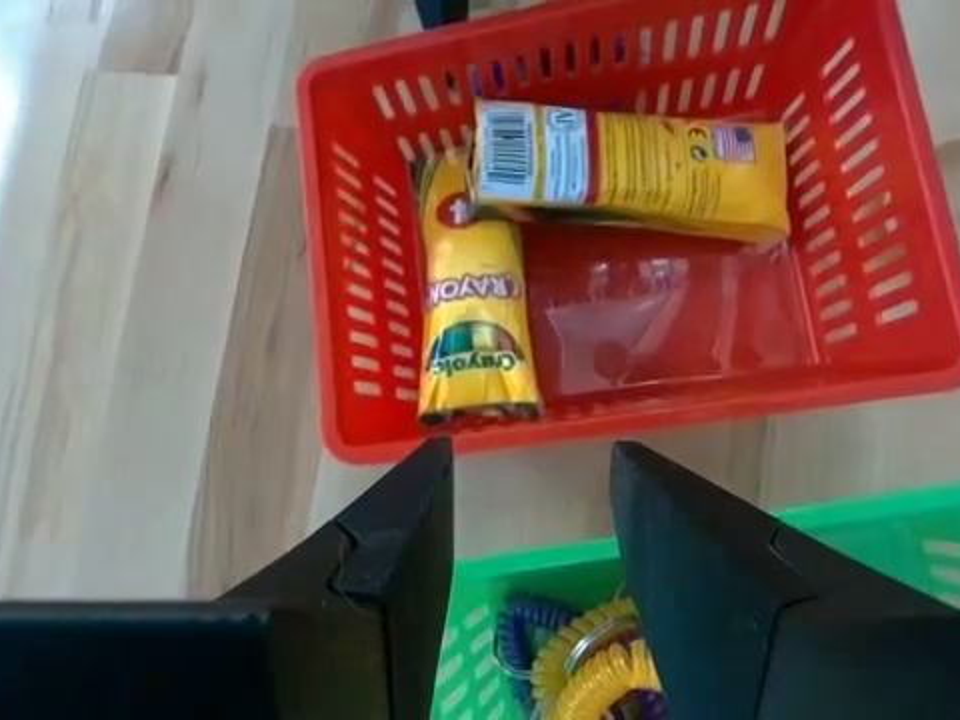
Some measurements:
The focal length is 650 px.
Will the fingertips go beyond the red basket located at (829,321) if the gripper is pushed forward 55mm? Write 1 for yes and 0 for no.
=> 0
which direction should the gripper slide sideways so it gets farther from the red basket located at (829,321)?
=> Left.
